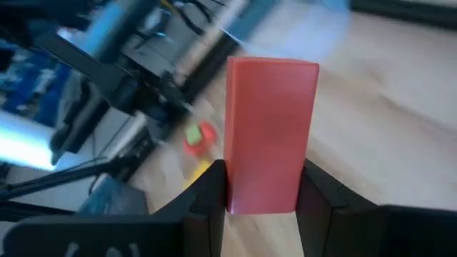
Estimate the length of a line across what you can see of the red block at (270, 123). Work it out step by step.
True size ~ 5.9 cm
Opposite edges: (268, 213), (273, 57)
Size in pixels = sqrt((273 - 268)**2 + (213 - 57)**2) = 156 px
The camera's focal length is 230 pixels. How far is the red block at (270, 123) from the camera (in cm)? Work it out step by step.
Depth = focal length * true size / size in pixels = 230 * 5.9 / 156 = 8.7 cm
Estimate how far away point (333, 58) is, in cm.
33.8
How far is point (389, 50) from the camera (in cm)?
28.9
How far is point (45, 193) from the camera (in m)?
0.556
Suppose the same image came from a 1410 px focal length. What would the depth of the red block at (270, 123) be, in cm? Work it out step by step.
Depth = focal length * true size / size in pixels = 1410 * 5.9 / 156 = 53.3 cm
